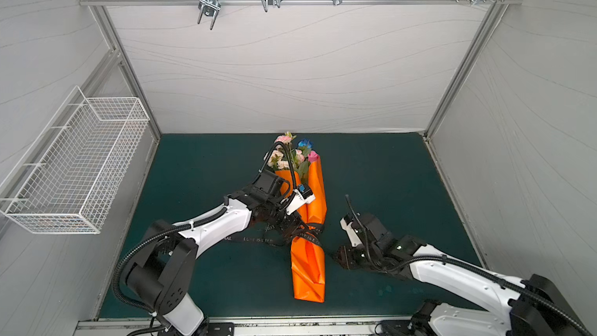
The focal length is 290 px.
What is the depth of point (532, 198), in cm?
76.8
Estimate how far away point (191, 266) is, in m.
0.466
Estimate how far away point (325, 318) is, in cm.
79.0
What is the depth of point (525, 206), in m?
0.790
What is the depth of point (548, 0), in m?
0.731
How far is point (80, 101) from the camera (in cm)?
76.2
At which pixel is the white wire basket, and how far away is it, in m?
(69, 180), 0.696 m
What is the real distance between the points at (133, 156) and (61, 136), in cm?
16.2
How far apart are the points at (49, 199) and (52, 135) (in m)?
0.153
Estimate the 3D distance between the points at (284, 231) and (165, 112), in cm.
73.6
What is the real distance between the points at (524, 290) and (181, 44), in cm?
105.8
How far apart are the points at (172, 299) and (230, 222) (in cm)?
16.7
